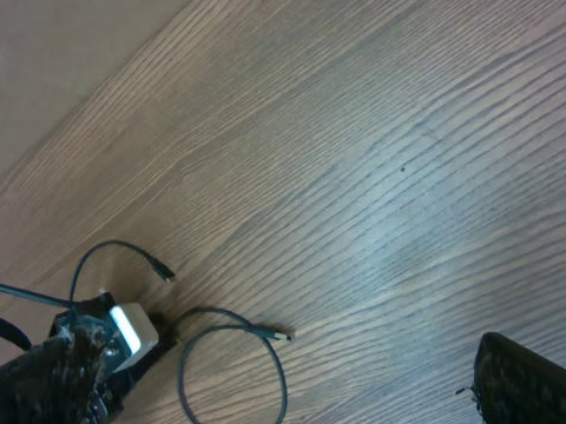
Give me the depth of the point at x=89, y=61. 449 mm.
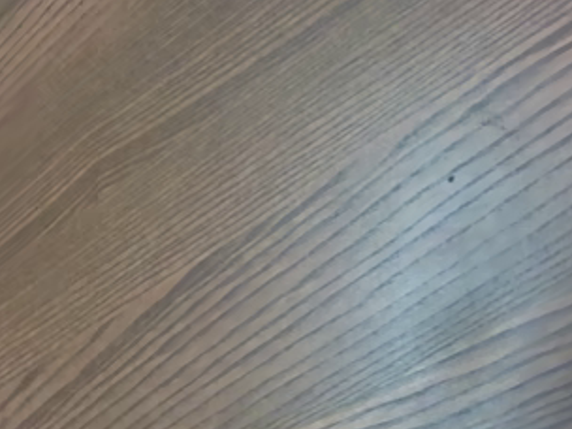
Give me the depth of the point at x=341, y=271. 358 mm.
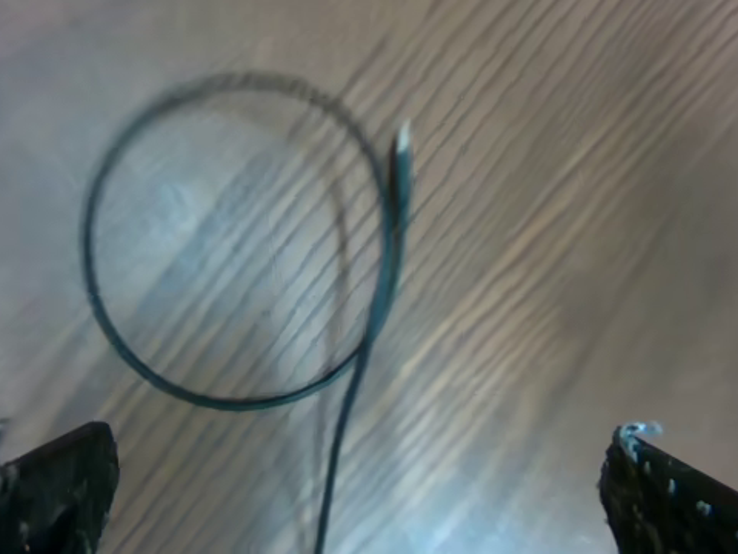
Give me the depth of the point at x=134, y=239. 214 mm.
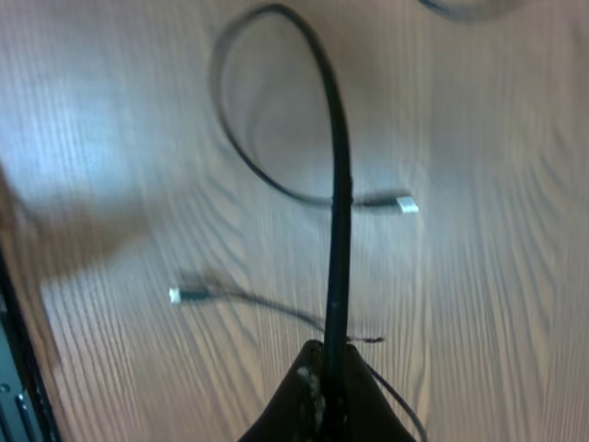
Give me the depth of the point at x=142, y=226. 352 mm.
